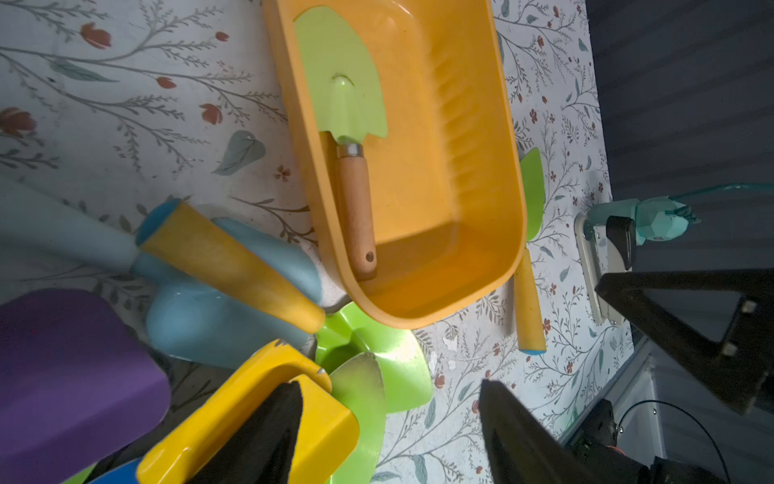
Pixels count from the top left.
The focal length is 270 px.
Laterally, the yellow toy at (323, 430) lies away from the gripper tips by 4 centimetres to the left.
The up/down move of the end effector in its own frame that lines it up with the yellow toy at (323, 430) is 8 centimetres down.
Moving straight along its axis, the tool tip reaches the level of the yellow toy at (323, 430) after 4 centimetres.
